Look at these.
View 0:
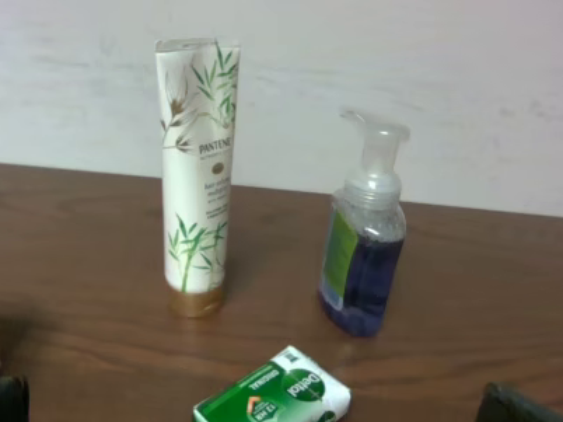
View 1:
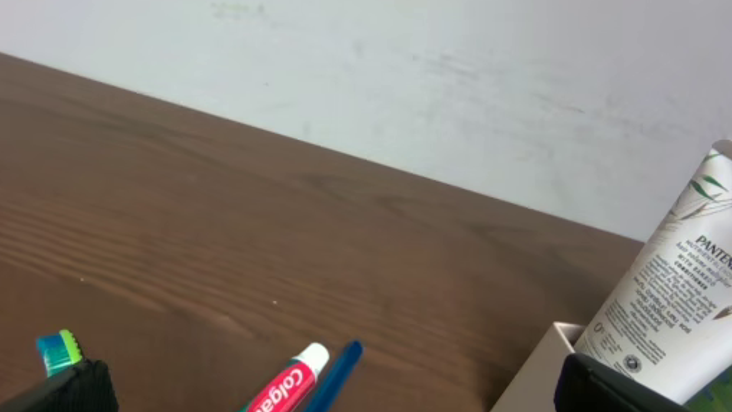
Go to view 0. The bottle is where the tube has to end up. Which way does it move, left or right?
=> Right
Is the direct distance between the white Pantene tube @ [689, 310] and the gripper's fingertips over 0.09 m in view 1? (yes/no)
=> Yes
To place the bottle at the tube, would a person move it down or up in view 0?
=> Up
